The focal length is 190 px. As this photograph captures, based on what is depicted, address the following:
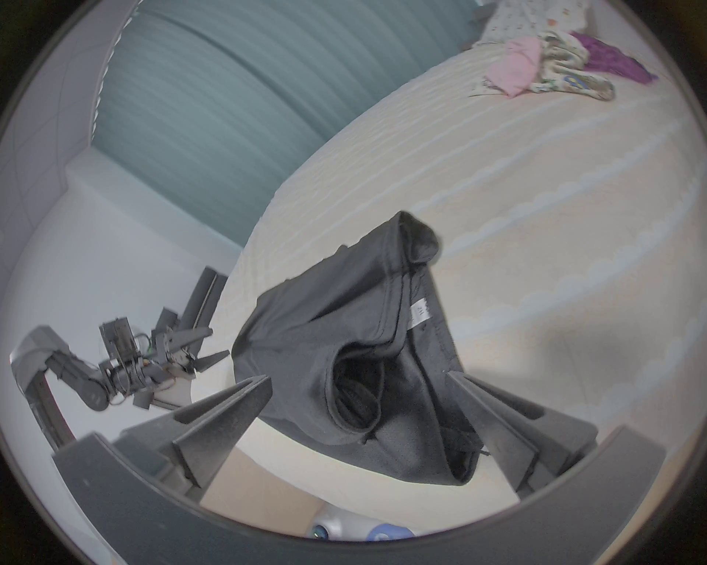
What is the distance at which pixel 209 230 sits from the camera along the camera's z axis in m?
1.939

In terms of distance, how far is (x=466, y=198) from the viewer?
17.2 cm

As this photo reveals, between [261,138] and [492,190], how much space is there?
1784 millimetres

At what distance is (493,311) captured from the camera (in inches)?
4.47

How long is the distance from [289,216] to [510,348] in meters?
0.637

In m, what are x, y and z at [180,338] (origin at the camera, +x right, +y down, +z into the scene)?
(-0.275, 0.089, 0.231)

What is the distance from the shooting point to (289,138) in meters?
1.266

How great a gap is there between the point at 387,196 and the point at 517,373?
0.263 meters

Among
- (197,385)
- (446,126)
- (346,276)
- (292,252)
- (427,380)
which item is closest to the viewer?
(427,380)

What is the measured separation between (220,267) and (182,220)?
2.378ft

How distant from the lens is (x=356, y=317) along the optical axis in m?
0.172

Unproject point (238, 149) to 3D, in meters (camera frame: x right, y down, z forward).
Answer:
(-0.996, -1.164, 1.288)

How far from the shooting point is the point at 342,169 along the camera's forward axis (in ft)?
1.577

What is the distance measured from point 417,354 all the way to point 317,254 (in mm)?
243

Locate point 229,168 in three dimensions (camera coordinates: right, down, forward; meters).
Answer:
(-1.152, -1.071, 1.419)

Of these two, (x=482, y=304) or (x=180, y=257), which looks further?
(x=180, y=257)

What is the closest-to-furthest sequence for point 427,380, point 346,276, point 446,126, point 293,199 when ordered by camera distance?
point 427,380
point 346,276
point 446,126
point 293,199

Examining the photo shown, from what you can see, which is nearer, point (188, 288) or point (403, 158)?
point (403, 158)

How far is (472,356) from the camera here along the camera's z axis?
0.110 m

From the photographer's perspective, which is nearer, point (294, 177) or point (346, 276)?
point (346, 276)

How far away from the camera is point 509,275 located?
0.116 m

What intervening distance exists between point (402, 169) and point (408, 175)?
0.031m

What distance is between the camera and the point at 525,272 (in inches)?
4.23
